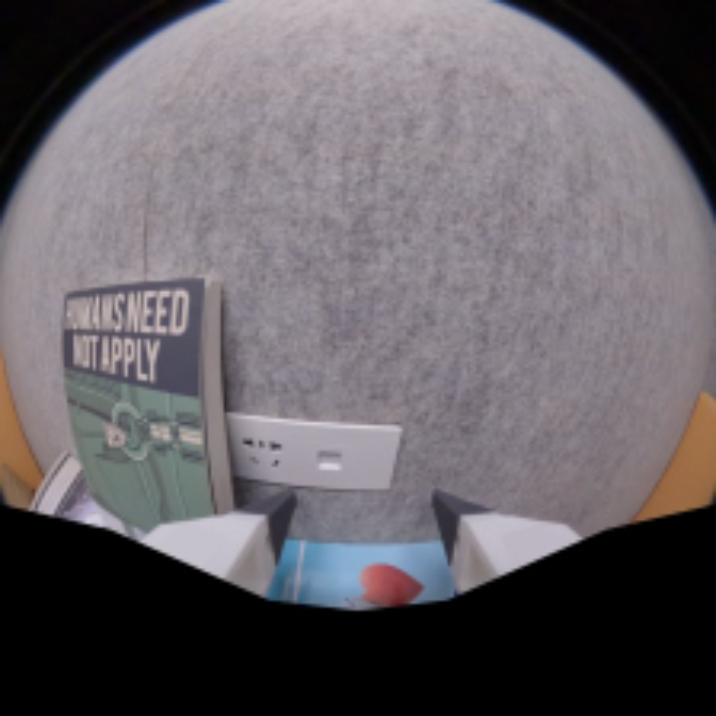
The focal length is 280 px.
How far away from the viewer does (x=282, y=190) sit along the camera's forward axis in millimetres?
104

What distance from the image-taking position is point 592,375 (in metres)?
0.138

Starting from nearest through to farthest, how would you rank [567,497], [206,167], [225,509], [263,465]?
[206,167] → [225,509] → [263,465] → [567,497]

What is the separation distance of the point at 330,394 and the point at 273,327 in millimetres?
44

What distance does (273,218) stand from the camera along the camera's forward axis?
0.109m

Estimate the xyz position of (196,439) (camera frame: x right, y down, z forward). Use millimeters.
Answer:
(-73, 36, 107)

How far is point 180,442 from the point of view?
10.7 cm

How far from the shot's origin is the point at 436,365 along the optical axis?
134mm

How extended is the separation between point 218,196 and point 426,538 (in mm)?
269

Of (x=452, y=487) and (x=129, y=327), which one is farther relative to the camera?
(x=452, y=487)

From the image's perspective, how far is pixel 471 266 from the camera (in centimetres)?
11.7

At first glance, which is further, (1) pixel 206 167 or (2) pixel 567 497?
(2) pixel 567 497

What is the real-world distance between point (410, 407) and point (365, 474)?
5.1 centimetres

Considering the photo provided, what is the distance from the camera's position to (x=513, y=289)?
12.0 cm

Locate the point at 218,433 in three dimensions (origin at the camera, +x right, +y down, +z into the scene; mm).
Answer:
(-71, 37, 127)

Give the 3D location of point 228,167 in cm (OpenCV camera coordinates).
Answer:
(-6.2, -9.1, 9.8)

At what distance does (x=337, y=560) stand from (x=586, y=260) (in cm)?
26.7

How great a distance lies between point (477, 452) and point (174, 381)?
170 mm

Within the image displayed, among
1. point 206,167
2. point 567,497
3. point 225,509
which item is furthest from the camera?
point 567,497

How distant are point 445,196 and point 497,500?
0.204 meters

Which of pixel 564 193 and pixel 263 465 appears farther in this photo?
pixel 263 465

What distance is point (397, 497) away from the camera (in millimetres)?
168

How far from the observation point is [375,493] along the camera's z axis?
6.55 inches
